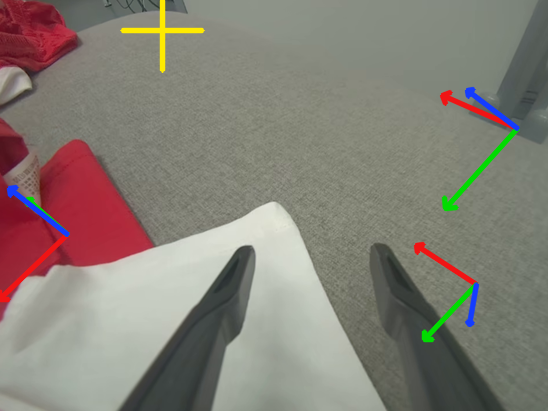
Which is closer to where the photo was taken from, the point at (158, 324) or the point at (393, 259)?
point at (393, 259)
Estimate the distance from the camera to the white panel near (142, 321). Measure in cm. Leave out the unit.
12.1
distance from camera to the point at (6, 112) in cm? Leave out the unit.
28.2
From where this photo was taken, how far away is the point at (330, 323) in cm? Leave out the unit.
11.1
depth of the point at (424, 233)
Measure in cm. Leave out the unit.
13.3
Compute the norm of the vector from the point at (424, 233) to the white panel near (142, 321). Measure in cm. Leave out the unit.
13.4
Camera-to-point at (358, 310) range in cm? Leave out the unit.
11.4
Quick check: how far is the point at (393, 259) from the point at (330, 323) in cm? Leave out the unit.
4.1
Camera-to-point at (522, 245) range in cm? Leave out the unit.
12.2
